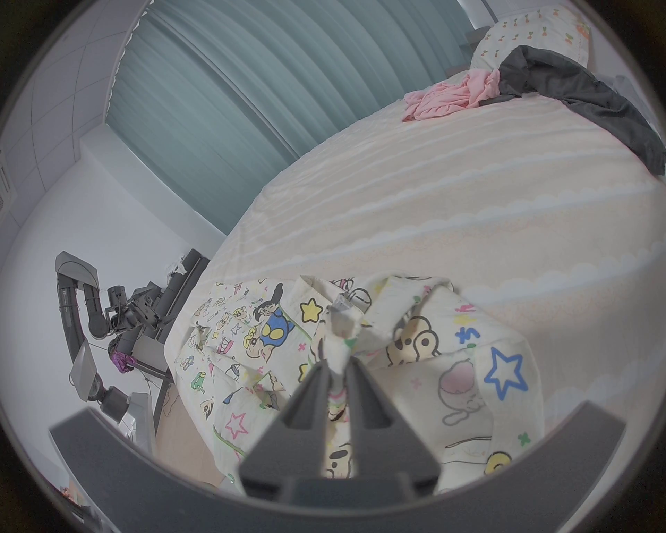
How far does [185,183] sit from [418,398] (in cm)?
267.6

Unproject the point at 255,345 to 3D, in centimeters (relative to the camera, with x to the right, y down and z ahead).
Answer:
(-9.7, 9.8, 20.5)

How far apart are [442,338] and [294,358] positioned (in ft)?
0.369

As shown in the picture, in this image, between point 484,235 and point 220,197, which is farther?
point 220,197

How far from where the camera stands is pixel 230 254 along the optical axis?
0.649m

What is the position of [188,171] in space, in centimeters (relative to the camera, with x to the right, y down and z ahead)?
(-164.9, -108.9, 155.5)

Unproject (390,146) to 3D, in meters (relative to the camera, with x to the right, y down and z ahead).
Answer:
(0.133, -0.277, 0.356)

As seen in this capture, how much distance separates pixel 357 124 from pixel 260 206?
68.4 centimetres

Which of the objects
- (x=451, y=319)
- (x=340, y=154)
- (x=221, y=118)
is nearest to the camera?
(x=451, y=319)

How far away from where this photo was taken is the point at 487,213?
0.131 meters

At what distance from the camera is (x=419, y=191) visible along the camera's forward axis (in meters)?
0.208

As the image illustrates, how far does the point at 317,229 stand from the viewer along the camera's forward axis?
0.309 metres

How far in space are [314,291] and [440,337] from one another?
0.366 ft

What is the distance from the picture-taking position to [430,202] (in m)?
0.184

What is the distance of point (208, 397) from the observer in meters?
0.199

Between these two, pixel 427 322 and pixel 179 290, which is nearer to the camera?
pixel 427 322

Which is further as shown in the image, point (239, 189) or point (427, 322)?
point (239, 189)

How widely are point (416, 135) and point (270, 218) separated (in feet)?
1.586

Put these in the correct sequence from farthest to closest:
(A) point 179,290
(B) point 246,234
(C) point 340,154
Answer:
(A) point 179,290
(B) point 246,234
(C) point 340,154

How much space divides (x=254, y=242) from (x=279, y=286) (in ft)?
1.058

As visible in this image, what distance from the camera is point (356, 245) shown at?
0.221m

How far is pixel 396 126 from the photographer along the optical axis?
422mm

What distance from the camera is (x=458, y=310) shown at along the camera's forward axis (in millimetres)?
93
